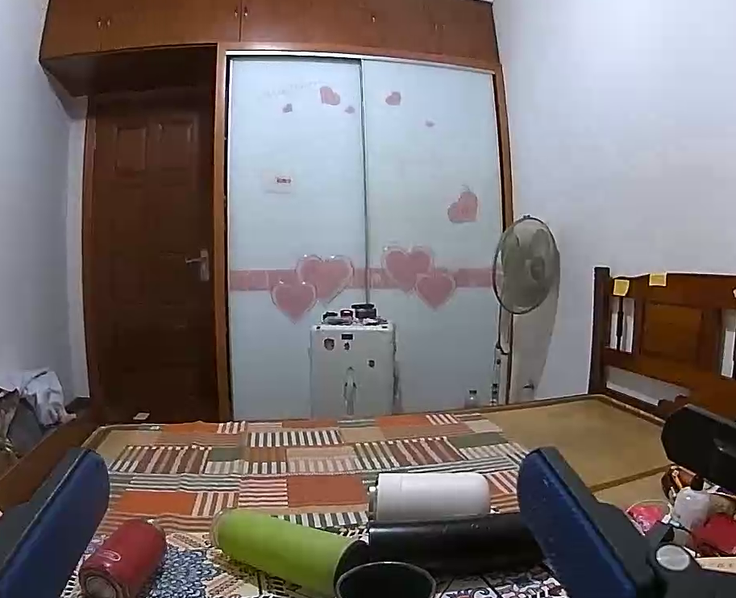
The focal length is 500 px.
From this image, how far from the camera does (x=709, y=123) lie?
123.1 cm

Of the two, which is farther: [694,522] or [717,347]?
[717,347]

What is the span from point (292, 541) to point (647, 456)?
1.151 m

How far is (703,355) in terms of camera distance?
131.3cm

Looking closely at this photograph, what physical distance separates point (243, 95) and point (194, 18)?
52.7cm

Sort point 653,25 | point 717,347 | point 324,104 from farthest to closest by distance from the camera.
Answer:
point 324,104 > point 653,25 > point 717,347

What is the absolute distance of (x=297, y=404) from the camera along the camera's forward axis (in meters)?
2.422

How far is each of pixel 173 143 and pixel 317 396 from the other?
1829 mm

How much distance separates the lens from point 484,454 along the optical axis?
128.8 cm

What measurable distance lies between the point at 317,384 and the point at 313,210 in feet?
2.840

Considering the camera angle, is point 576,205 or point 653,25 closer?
point 653,25

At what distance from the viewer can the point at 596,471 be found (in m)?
1.123

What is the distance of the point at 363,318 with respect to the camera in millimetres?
2206

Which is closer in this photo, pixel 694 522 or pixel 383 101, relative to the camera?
pixel 694 522

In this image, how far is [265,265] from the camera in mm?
2377

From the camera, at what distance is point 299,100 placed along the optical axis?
7.773 ft

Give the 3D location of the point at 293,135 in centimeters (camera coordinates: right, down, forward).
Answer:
(-36.0, -82.1, 237.5)

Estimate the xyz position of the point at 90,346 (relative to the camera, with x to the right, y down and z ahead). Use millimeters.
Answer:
(-1714, 290, 2727)

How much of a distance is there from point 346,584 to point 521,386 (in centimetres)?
235.2

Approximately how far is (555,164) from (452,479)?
201.8 centimetres

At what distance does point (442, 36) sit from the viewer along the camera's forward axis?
2.490 metres

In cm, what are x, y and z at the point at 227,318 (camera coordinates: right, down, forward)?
(-67.9, 9.5, 234.3)

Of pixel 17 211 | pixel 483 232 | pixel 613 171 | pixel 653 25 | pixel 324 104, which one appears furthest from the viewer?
pixel 483 232
